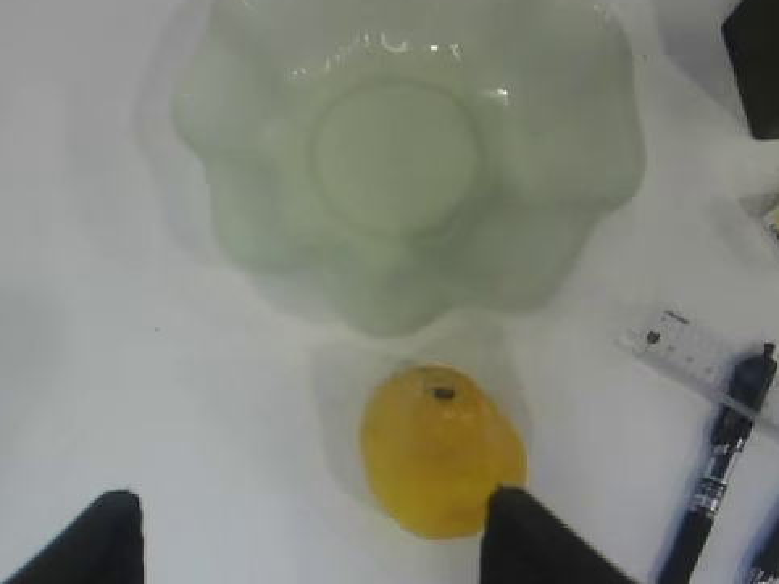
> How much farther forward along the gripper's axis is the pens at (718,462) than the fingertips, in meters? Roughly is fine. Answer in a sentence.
Along where the gripper points, the separation between its tips and the pens at (718,462) is 0.23 m.
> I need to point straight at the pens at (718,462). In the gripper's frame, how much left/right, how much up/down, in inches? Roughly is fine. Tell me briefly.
Go 8 in right and 5 in down.
